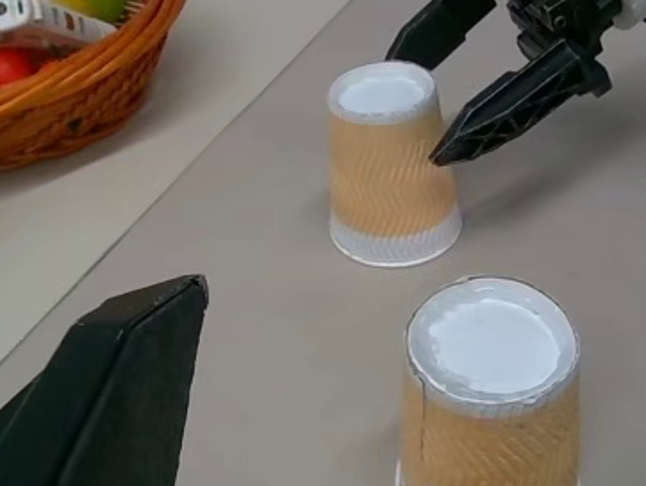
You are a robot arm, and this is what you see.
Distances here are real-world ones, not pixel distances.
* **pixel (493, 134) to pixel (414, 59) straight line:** 82 mm.
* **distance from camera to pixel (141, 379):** 78 mm.
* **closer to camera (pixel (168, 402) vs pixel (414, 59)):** Pixel (168, 402).
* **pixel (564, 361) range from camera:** 192 mm.
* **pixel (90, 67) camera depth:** 416 mm.
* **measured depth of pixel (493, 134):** 307 mm.
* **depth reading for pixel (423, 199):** 327 mm.
